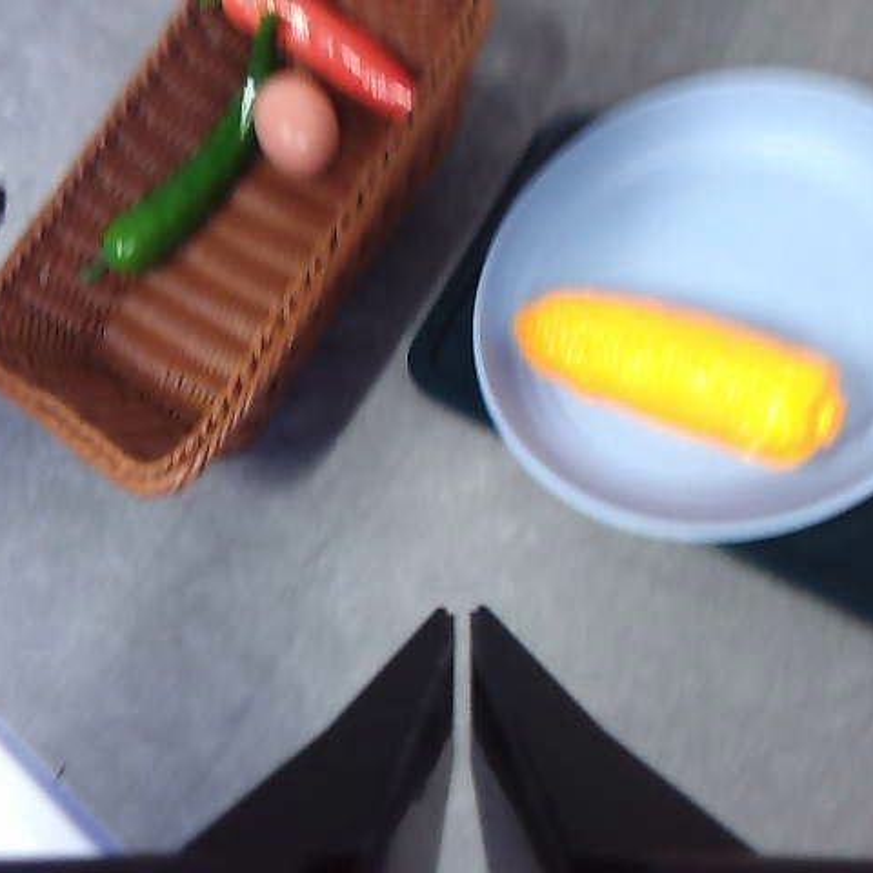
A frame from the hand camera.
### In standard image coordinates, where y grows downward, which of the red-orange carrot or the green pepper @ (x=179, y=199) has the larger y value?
the green pepper

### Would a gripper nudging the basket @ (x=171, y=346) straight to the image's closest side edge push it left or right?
left

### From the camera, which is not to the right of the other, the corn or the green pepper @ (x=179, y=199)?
the green pepper

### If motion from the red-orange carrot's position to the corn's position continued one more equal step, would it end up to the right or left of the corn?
right

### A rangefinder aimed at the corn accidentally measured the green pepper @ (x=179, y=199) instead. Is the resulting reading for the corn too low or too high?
too high

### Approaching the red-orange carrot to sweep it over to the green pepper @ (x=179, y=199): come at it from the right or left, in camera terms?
right

